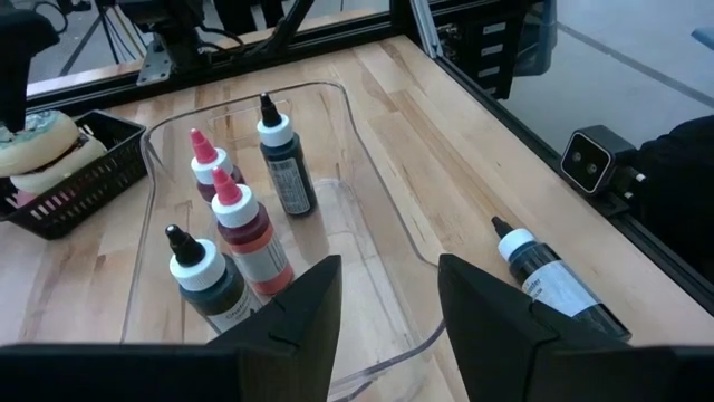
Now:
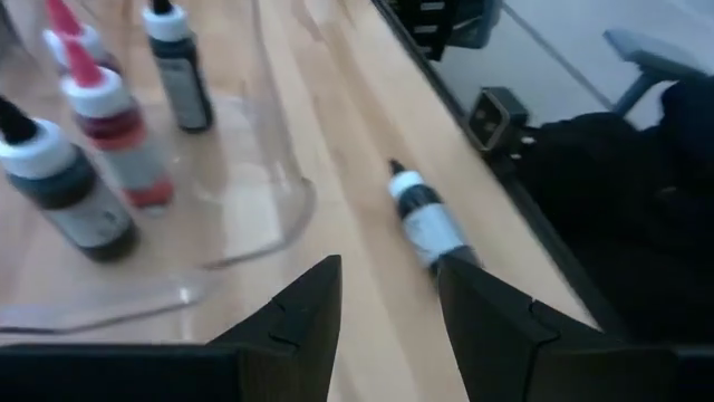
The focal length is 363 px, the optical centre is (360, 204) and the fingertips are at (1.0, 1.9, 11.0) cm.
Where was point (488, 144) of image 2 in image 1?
[593, 187]
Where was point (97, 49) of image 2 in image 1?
[228, 166]
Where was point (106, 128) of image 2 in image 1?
[245, 235]
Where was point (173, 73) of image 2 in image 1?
[282, 171]
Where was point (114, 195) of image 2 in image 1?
[251, 290]
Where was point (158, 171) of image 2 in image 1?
[284, 263]
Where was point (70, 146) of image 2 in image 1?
[224, 258]
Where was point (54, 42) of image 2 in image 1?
[196, 169]
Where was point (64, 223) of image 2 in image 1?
[218, 323]
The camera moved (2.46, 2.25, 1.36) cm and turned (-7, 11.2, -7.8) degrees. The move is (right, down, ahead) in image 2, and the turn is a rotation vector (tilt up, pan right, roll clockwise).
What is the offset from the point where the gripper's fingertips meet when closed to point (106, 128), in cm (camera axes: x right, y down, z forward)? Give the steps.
In image 1: (245, 235)
Lens distortion: small
Without the rotation = (245, 235) rotated by (7, -11.2, 7.8) degrees = (160, 169)
Disparity in x = 160 - 106 = 54 px
Pixels from centre = 160 - 360 = -200 px
Depth = (focal length * move right - pixels from centre * move ahead) / disparity = (363 * 2.46 - (-200) * 1.36) / 54 = (892.98 - (-272)) / 54 = 1164.98 / 54 = 21.6 cm
Right of the camera ≈ -15.4 cm
Down from the camera ≈ -4.5 cm
Offset = (right, down, depth) - fingertips = (-15.4, -4.5, 21.6) - (1.0, 1.9, 11.0) = (-16.4, -6.4, 10.6) cm
Is that point where the fingertips would close? no
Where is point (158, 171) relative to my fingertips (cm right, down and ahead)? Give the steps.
In image 1: (284, 263)
Lens distortion: small
Without the rotation = (284, 263) rotated by (7, -11.2, 7.8) degrees = (202, 204)
Disparity in x = 202 - 158 = 44 px
Pixels from centre = 202 - 360 = -158 px
Depth = (focal length * move right - pixels from centre * move ahead) / disparity = (363 * 2.46 - (-158) * 1.36) / 44 = (892.98 - (-214.88)) / 44 = 1107.86 / 44 = 25.2 cm
Right of the camera = (x - centre x) * depth / focal length = (158 - 360) * 25.2 / 363 = -14.0 cm
Down from the camera = (y - centre y) * depth / focal length = (171 - 204) * 25.2 / 363 = -2.3 cm
Offset = (right, down, depth) - fingertips = (-14.0, -2.3, 25.2) - (1.0, 1.9, 11.0) = (-15.0, -4.2, 14.2) cm
Is that point where the fingertips would close? no
